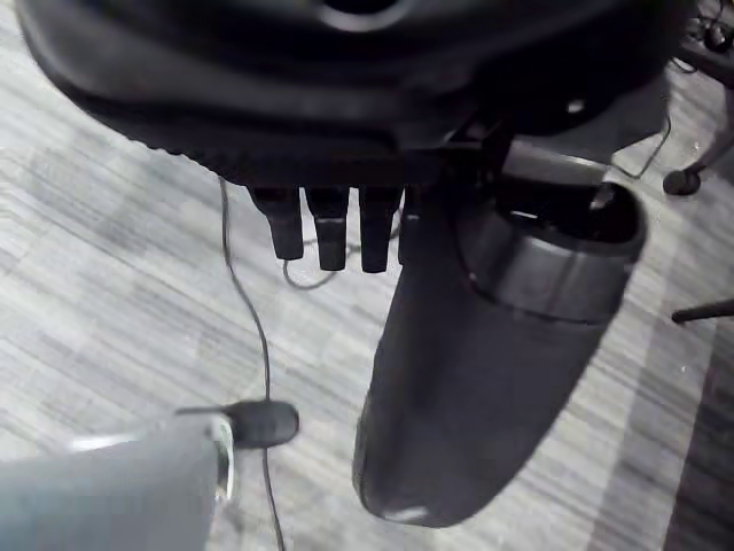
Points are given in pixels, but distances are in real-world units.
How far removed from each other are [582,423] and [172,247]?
31.45 inches

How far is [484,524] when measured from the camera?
1.904 ft

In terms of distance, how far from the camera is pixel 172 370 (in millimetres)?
549

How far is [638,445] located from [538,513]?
248 mm

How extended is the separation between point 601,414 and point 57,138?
1098mm

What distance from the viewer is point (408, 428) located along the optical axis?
0.088 m

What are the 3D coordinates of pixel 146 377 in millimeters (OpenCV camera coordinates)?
(-366, 137, 541)

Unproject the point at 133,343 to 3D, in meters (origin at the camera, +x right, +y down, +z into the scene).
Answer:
(-0.391, 0.087, 0.548)

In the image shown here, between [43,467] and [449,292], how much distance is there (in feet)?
0.722

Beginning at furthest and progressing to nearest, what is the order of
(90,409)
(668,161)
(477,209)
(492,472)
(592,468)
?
(668,161)
(592,468)
(90,409)
(492,472)
(477,209)

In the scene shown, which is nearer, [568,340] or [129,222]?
[568,340]

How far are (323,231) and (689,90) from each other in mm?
1273

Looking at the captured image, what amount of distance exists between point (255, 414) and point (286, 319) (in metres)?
0.156

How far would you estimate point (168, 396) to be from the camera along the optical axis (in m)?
0.540

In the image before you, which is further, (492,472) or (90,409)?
(90,409)

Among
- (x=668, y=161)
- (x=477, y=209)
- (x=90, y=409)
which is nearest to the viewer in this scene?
(x=477, y=209)

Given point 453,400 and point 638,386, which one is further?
point 638,386

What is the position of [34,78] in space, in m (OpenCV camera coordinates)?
(-0.616, -0.373, 0.603)

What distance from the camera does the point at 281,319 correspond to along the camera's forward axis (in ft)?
1.937

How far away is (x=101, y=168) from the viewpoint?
0.592 m

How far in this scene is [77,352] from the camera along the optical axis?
1.748 feet

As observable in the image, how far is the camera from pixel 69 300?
54.6cm

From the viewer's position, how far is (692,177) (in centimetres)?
80.5
